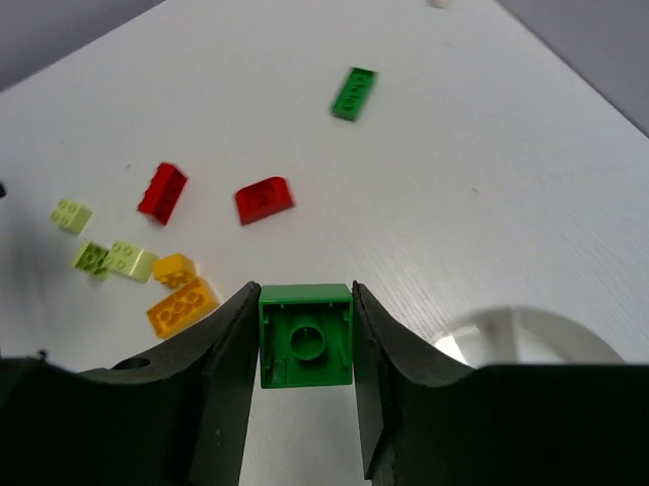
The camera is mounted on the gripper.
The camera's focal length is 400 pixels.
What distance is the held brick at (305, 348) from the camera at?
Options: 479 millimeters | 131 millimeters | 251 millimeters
131 millimeters
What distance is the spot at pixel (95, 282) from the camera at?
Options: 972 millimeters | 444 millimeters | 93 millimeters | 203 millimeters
444 millimeters
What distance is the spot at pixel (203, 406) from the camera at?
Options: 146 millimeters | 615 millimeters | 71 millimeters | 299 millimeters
71 millimeters
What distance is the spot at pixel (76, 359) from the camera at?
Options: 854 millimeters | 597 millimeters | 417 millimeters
417 millimeters
